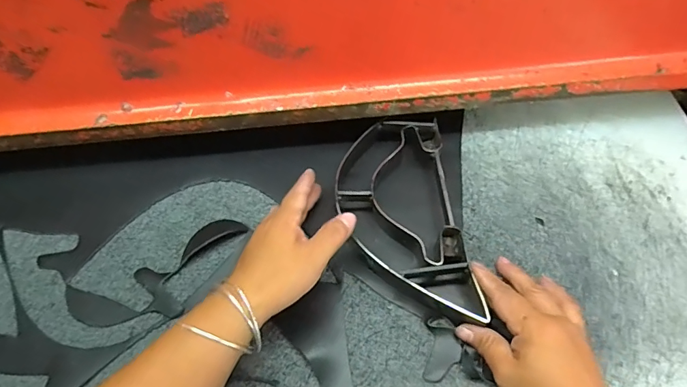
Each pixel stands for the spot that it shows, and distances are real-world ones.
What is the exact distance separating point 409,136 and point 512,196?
12.7 centimetres

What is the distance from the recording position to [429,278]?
1.352 feet

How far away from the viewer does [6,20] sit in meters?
0.360

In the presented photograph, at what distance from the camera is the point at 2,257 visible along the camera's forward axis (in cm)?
43.8

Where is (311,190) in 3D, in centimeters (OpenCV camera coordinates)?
(-3.2, -0.3, 42.4)

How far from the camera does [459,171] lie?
0.475 m

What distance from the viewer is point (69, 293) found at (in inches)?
16.47

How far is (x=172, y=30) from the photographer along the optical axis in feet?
1.247

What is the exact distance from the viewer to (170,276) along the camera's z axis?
1.382 feet

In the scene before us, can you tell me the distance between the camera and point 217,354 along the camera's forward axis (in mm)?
317

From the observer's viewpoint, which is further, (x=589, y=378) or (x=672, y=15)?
(x=672, y=15)

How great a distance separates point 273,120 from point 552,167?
0.305 m

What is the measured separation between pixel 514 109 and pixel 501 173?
99 millimetres

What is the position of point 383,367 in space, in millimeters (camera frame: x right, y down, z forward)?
(34, 150, 372)

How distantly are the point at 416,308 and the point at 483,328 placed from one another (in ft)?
0.202

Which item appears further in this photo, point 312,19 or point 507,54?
point 507,54

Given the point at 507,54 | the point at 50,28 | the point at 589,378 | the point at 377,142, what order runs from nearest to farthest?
the point at 589,378 → the point at 50,28 → the point at 507,54 → the point at 377,142

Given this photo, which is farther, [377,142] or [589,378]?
[377,142]

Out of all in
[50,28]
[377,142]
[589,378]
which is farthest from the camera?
[377,142]

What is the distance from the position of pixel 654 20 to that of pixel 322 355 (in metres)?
0.441

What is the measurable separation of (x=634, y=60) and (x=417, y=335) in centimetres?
35.6

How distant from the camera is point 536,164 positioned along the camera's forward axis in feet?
1.552

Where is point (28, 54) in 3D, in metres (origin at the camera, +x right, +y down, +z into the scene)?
(-0.287, -0.126, 0.394)
